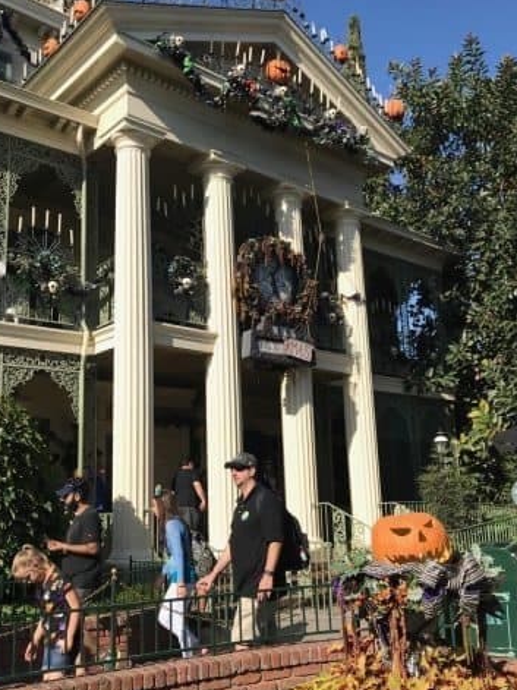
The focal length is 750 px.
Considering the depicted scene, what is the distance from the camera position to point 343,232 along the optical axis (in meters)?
15.4

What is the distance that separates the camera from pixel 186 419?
1658 cm

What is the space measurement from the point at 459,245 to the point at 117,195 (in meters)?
10.4

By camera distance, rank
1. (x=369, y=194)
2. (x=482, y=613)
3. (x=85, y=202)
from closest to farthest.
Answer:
(x=482, y=613) < (x=85, y=202) < (x=369, y=194)

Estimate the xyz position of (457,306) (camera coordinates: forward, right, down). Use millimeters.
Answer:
(18760, 4975, -948)

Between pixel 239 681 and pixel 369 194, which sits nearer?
pixel 239 681

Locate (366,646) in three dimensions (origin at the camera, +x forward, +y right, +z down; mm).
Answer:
(3498, 511, 1422)

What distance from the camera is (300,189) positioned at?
14.4 metres

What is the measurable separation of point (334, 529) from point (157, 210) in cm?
689

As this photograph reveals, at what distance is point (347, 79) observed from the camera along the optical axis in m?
15.6

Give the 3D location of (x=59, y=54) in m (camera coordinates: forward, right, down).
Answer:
(12.40, -3.25, -4.72)

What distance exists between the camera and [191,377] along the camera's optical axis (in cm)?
1603

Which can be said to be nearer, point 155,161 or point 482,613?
point 482,613

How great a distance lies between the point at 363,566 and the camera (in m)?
3.37

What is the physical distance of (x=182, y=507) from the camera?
11377 mm

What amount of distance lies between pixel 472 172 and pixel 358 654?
1742cm

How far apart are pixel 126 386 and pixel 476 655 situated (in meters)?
8.12

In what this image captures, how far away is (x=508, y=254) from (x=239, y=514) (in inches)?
562

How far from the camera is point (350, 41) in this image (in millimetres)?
29991

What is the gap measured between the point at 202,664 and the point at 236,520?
1.04 m

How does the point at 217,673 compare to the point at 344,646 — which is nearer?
the point at 344,646

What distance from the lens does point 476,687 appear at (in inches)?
123

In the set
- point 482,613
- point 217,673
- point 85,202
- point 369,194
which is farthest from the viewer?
point 369,194
